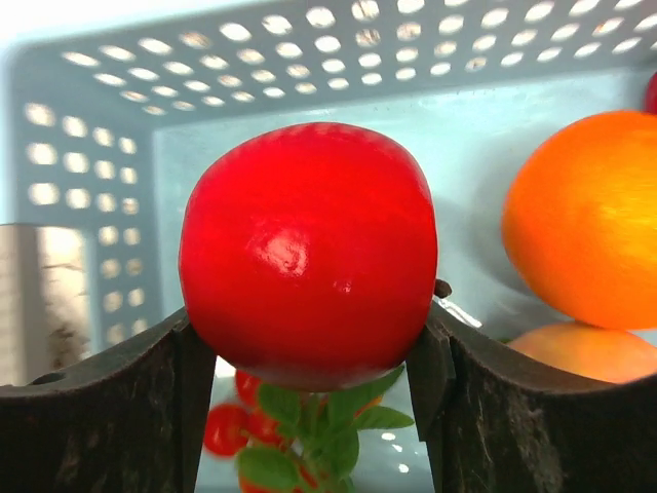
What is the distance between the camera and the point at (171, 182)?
About 0.211 m.
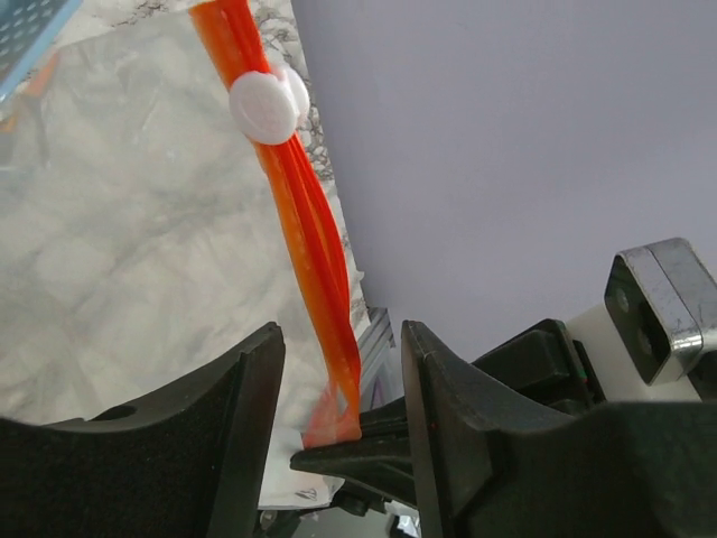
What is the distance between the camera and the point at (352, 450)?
About 0.190 m.
